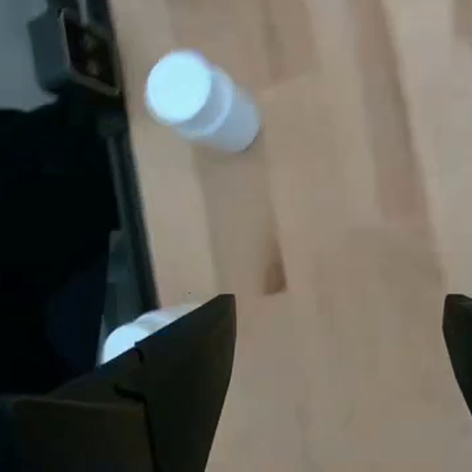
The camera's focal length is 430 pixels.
Operator: How should the gripper move laterally to back off from the round cap at <180, 83>: to the right or to the left?
A. left
B. right
Robot: B
Operator: do the fingertips undershoot the round cap at <180, 83> when the gripper goes 20 centimeters forward?
A. No
B. Yes
Robot: A
Operator: Could the fingertips reach the white bottle cap at <197, 102> only by traveling more than 30 centimeters in a straight line?
A. No
B. Yes
Robot: A
